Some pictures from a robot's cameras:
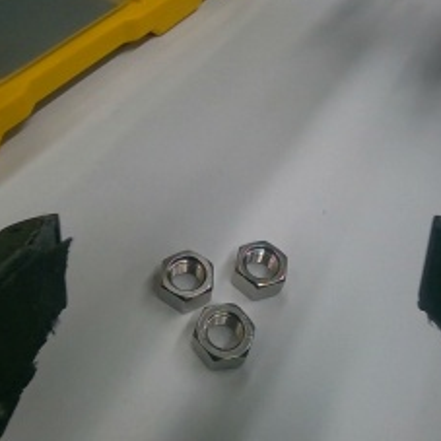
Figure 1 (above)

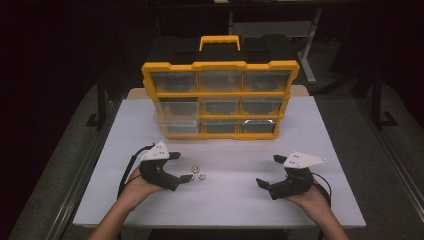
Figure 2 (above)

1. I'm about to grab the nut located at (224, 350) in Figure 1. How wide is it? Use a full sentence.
The physical width of the nut located at (224, 350) in Figure 1 comes out to 2.2cm.
